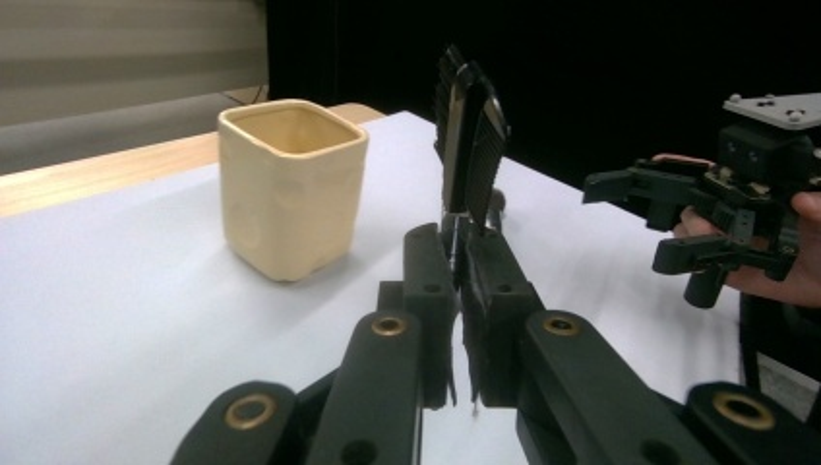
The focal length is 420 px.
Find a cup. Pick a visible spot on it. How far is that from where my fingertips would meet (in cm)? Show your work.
Where the fingertips would meet: pixel (449, 257), depth ≈ 11.2 cm
Cup: pixel (293, 188), depth ≈ 26.0 cm
Ahead = object depth - fingertip depth = 26.0 - 11.2 = 14.8 cm
Right of the fingertips ≈ -8.3 cm
Down from the fingertips ≈ -3.4 cm
Straight-line distance = sqrt(ahead^2 + right^2 + down^2) = sqrt(14.8^2 + (-8.3)^2 + (-3.4)^2) = 17.3 cm
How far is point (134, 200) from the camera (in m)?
0.35
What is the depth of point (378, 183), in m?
0.47
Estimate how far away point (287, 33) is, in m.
1.29
